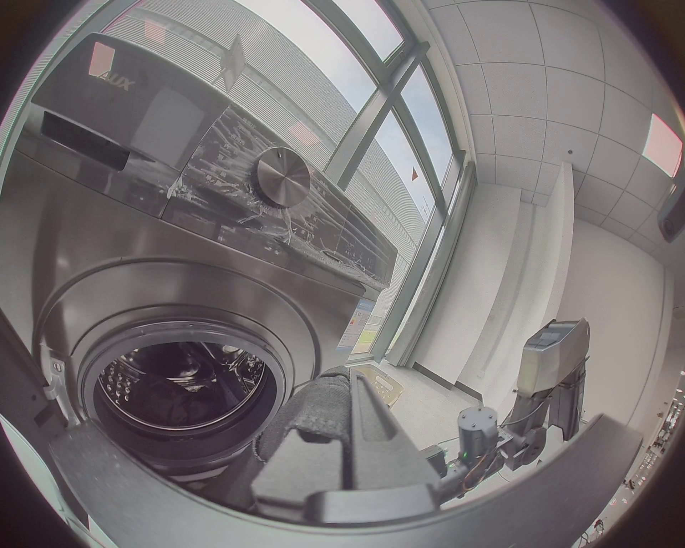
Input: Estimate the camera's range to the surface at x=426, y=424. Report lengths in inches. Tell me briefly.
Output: It's 42.1 inches away.
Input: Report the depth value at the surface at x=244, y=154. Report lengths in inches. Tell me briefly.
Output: Looks like 5.4 inches.
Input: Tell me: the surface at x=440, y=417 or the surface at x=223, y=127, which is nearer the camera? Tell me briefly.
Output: That would be the surface at x=223, y=127.
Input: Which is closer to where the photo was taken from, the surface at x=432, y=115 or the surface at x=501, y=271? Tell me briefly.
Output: Closer: the surface at x=432, y=115
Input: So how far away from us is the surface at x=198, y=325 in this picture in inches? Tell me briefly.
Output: Around 6.3 inches.
